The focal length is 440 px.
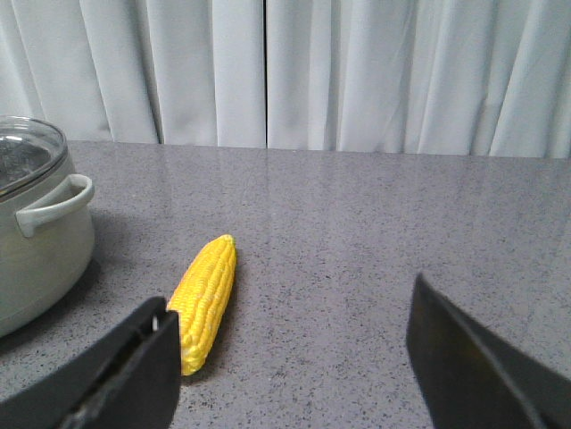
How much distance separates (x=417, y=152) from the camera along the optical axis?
77.9 cm

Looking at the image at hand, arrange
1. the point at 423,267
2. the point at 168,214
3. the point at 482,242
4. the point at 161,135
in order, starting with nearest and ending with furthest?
1. the point at 423,267
2. the point at 482,242
3. the point at 168,214
4. the point at 161,135

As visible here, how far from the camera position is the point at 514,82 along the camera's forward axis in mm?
691

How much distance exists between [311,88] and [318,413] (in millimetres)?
535

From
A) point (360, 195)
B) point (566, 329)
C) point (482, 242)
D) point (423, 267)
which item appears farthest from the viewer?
point (360, 195)

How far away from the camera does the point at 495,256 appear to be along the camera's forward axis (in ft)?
1.66

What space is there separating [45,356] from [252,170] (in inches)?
16.31

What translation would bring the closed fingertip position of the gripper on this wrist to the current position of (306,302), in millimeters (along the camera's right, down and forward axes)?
(21, 65, 319)

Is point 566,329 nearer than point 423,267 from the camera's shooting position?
Yes

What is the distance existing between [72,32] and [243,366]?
2.043ft

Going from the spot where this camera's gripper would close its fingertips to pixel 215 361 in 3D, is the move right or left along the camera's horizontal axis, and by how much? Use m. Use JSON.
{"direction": "left", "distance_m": 0.060}

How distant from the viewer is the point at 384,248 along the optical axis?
52.1 centimetres

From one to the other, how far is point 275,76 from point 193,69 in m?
0.14

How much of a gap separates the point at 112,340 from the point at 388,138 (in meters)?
0.72

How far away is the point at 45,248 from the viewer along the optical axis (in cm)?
37.4

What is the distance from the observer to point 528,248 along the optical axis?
0.52 meters

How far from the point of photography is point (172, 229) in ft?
1.82

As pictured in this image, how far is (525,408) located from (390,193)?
59.4cm

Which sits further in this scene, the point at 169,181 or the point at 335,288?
the point at 169,181

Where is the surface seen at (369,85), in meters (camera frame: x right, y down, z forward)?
(0.142, -0.193, 0.716)

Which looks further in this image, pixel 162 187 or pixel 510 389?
pixel 162 187

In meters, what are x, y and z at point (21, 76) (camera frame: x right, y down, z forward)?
(-0.447, -0.219, 0.760)

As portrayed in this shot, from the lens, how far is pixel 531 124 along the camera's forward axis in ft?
2.37

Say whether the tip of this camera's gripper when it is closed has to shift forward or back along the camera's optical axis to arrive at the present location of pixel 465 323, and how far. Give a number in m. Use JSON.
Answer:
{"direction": "back", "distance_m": 0.025}

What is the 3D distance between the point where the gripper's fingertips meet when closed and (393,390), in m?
0.27

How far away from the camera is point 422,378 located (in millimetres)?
106

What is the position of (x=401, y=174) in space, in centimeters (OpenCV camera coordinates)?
(18.8, -4.7, 70.0)
